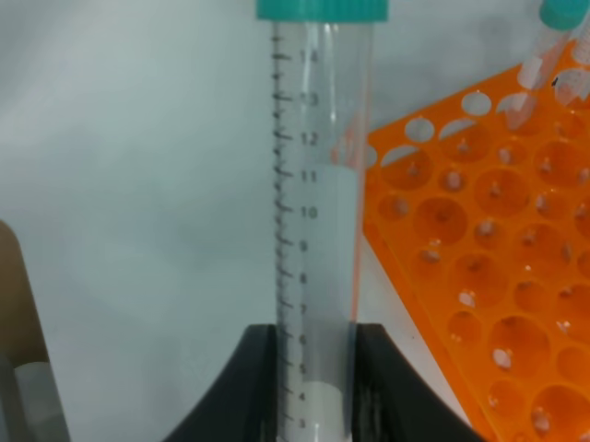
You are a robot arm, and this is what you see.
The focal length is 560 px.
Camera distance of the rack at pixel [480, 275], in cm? 24.8 cm.
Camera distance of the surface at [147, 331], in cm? 31.6 cm.
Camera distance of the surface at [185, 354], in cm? 31.4 cm.
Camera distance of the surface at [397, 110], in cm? 32.8 cm.
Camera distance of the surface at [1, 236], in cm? 34.3 cm.
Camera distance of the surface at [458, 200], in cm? 24.8 cm.
